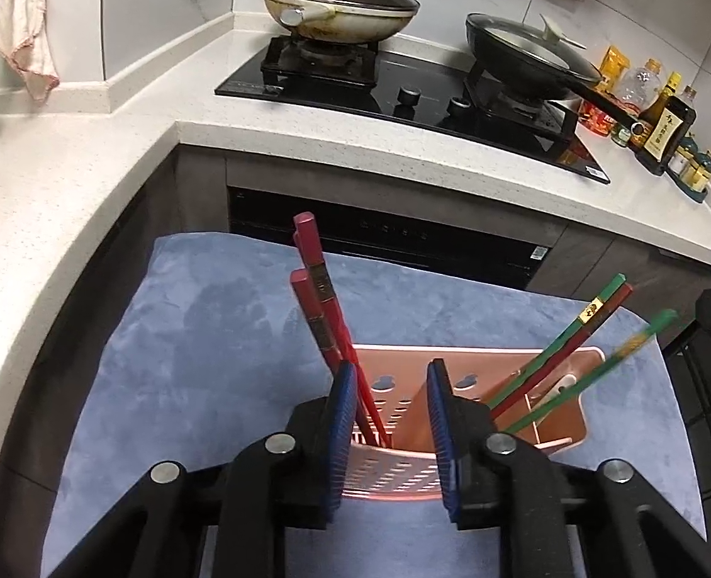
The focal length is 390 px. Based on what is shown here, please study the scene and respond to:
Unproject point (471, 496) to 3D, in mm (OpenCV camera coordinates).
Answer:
(22, 42, 67)

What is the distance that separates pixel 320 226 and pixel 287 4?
16.09 inches

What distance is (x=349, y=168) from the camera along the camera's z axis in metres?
0.56

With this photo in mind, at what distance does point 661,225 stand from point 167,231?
3.033 ft

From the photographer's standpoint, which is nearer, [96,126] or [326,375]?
[326,375]

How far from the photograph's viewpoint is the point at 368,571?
246 mm

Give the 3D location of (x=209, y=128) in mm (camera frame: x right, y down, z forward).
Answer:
(-220, -231, 508)

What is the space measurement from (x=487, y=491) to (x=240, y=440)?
0.28m

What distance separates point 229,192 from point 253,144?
0.393 feet

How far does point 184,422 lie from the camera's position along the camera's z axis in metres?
0.30

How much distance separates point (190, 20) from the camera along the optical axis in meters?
0.64

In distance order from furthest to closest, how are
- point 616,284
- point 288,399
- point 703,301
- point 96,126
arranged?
point 96,126 → point 288,399 → point 616,284 → point 703,301

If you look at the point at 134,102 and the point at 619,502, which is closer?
the point at 619,502

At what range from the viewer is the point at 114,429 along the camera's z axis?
0.914 feet

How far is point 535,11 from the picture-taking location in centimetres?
75.8

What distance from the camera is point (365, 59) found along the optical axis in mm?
711

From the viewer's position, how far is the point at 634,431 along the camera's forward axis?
35.0 cm

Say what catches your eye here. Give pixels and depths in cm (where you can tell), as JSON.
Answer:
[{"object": "pink perforated utensil holder", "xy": [540, 427]}, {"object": "blue mat", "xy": [200, 352], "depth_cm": 34.4}, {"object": "white counter", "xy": [43, 188]}]
